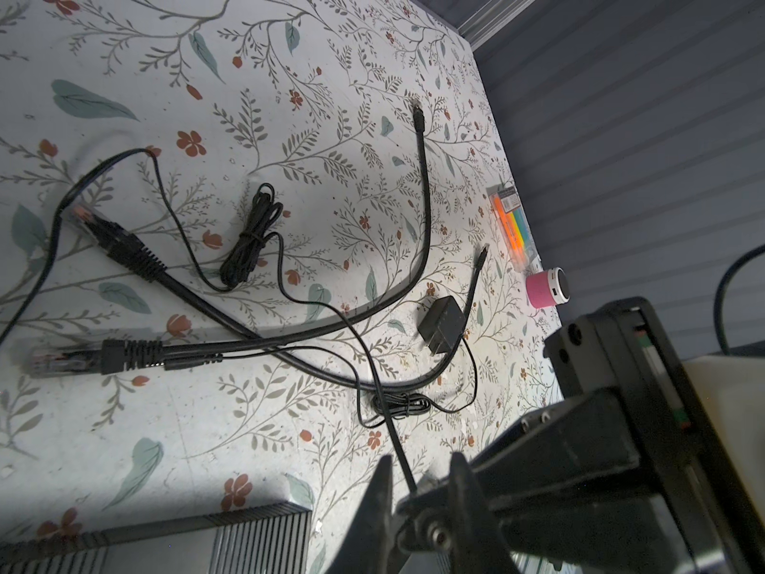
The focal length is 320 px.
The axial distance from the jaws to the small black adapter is 220 mm.
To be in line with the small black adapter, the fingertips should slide 28 mm to the right.
